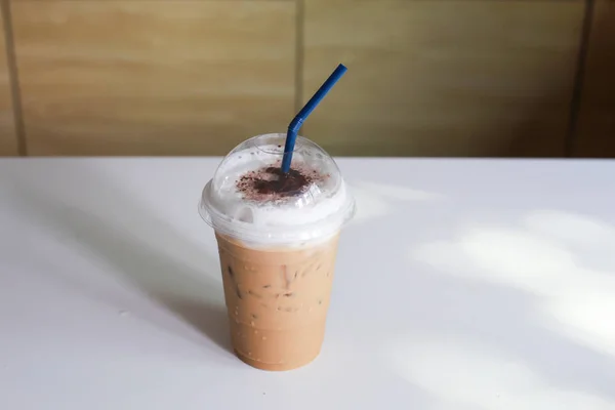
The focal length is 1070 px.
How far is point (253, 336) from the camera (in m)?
0.72
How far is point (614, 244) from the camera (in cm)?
89.4
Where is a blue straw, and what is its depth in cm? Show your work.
Position in the image: (304, 115)
Opposite edges: (282, 171), (339, 65)
Size in the image = √((339 - 282)² + (171 - 65)²) = 120 px
Physical size ≈ 7.9 cm
Depth = focal length · physical size / size in the image = 1070 · 7.9 / 120 = 70.4 cm
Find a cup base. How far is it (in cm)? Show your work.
Position in the image: (274, 365)
Opposite edges: (239, 359), (313, 361)
Size in the image = √((313 - 239)² + (361 - 359)²) = 74 px
Physical size ≈ 5.1 cm
Depth = focal length · physical size / size in the image = 1070 · 5.1 / 74 = 73.7 cm
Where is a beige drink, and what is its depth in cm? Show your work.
Position in the image: (277, 247)
Opposite edges: (277, 134), (279, 368)
Size in the image = √((279 - 277)² + (368 - 134)²) = 234 px
Physical size ≈ 15.4 cm
Depth = focal length · physical size / size in the image = 1070 · 15.4 / 234 = 70.4 cm
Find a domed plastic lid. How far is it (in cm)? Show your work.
Position in the image: (277, 194)
Opposite edges: (203, 192), (351, 196)
Size in the image = √((351 - 203)² + (196 - 192)²) = 148 px
Physical size ≈ 9.6 cm
Depth = focal length · physical size / size in the image = 1070 · 9.6 / 148 = 69.4 cm
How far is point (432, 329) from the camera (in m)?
0.78
